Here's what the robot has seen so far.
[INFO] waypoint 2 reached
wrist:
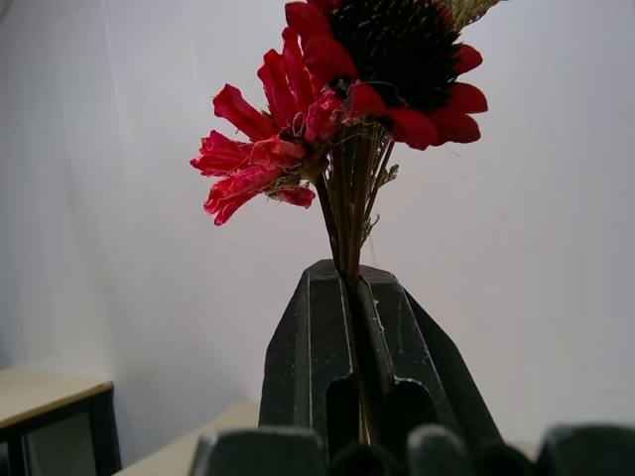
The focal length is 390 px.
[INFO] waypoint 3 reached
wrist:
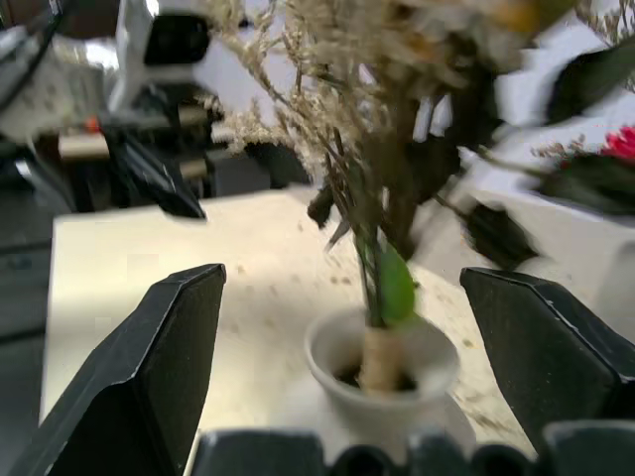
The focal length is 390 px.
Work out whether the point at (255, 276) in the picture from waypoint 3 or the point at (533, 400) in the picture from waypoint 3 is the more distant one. point at (255, 276) in the picture from waypoint 3
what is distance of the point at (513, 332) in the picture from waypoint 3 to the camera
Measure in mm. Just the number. 82
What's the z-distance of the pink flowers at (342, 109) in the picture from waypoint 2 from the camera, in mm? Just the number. 81
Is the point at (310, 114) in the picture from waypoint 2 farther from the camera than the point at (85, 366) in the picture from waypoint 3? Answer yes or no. yes
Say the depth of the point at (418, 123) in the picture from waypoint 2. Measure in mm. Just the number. 82
